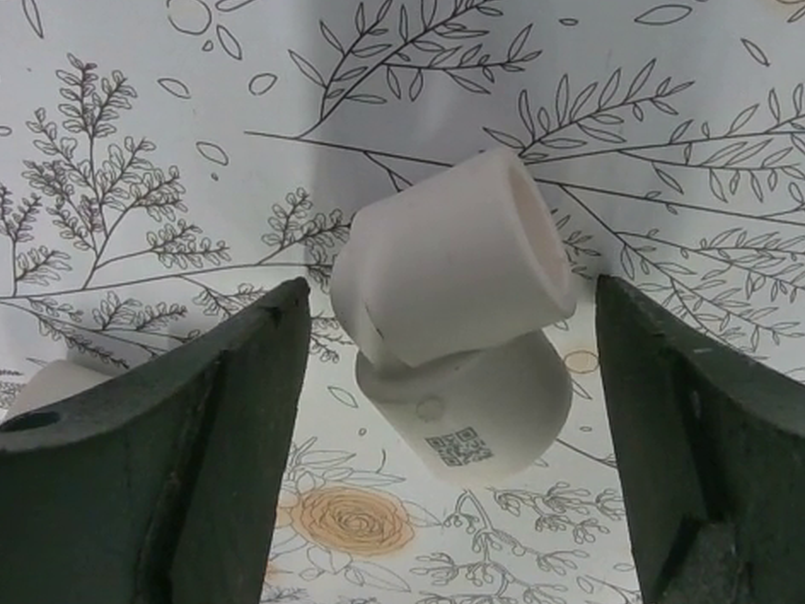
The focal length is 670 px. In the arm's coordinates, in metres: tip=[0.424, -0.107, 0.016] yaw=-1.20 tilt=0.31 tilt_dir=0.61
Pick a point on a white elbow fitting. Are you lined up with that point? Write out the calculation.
White elbow fitting: at (452, 273)
Going straight down, the gripper lands at: (451, 296)
Error right in the image: about 0.003 m
Error up in the image: about 0.028 m
Image right, in the arm's axes = (cos(yaw), sin(yaw)) = (cos(-1.20), sin(-1.20)) = (0.362, -0.932)
Image up, in the arm's axes = (-sin(yaw), cos(yaw)) = (0.932, 0.362)
Move = error right * image right + error up * image up = 0.003 * (0.362, -0.932) + 0.028 * (0.932, 0.362) = (0.027, 0.007) m
New position = tip + move = (0.424, -0.107) + (0.027, 0.007) = (0.451, -0.100) m
Length of the move = sqrt(0.027^2 + 0.007^2) = 0.028 m
Lined up (within 0.02 m)? 0.028 >= 0.02, so no
